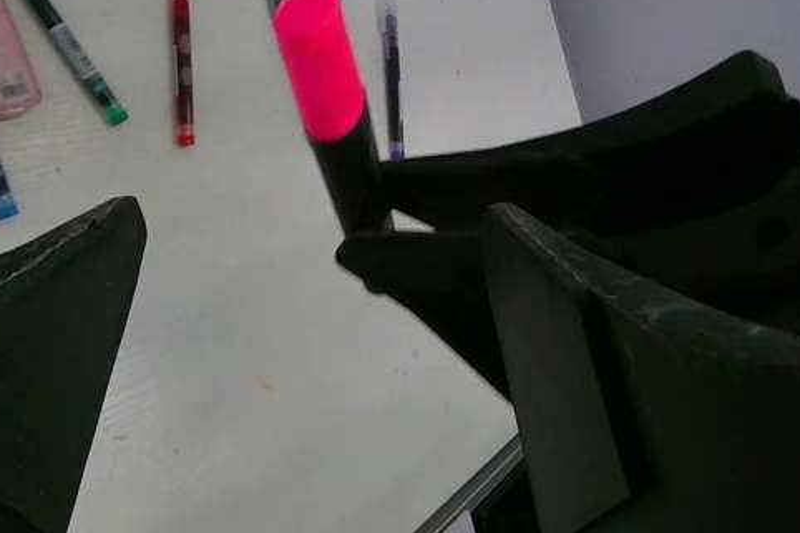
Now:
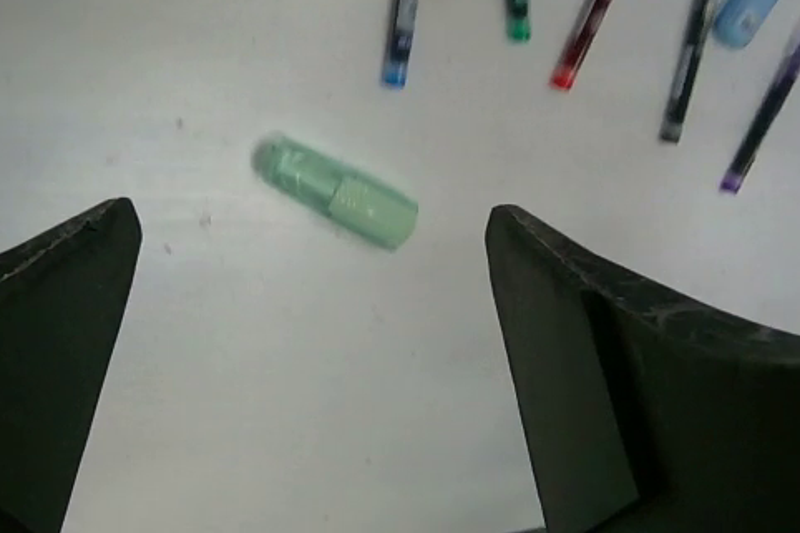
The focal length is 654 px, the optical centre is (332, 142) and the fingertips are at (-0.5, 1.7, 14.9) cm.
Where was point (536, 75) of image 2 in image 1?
[157, 143]
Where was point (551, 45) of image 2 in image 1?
[157, 112]
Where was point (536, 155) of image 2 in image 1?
[199, 211]
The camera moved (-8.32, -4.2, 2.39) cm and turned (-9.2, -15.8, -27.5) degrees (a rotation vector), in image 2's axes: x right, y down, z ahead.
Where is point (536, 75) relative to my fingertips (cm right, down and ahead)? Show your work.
In image 1: (157, 143)
Lens distortion: small
Without the rotation = (157, 143) rotated by (9.2, 15.8, 27.5) degrees = (377, 4)
Disparity in x = 377 - 536 = -159 px
Pixels from centre = 377 - 332 = 45 px
Depth = (focal length × move right - pixels from centre × move ahead) / disparity = (654 × (-8.32) - 45 × 2.39) / (-159) = (-5441.28 - 107.55) / (-159) = -5548.83 / (-159) = 34.9 cm
Right of the camera = (x - centre x) × depth / focal length = (536 - 332) × 34.9 / 654 = 10.9 cm
Down from the camera = (y - centre y) × depth / focal length = (75 - 142) × 34.9 / 654 = -3.6 cm
From the fingertips = (right, down, depth) - fingertips = (10.9, -3.6, 34.9) - (-0.5, 1.7, 14.9) = (11.4, -5.3, 20.0) cm
Would the fingertips close on that exact spot? no
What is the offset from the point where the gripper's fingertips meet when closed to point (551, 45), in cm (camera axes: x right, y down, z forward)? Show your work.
In image 1: (157, 112)
Lens distortion: small
Without the rotation = (157, 112) rotated by (9.2, 15.8, 27.5) degrees = (391, -25)
Disparity in x = 391 - 551 = -160 px
Pixels from centre = 391 - 332 = 59 px
Depth = (focal length × move right - pixels from centre × move ahead) / disparity = (654 × (-8.32) - 59 × 2.39) / (-160) = (-5441.28 - 141.01) / (-160) = -5582.29 / (-160) = 34.9 cm
Right of the camera = (x - centre x) × depth / focal length = (551 - 332) × 34.9 / 654 = 11.7 cm
Down from the camera = (y - centre y) × depth / focal length = (45 - 142) × 34.9 / 654 = -5.2 cm
From the fingertips = (right, down, depth) - fingertips = (11.7, -5.2, 34.9) - (-0.5, 1.7, 14.9) = (12.2, -6.9, 20.0) cm
Would the fingertips close on that exact spot? no
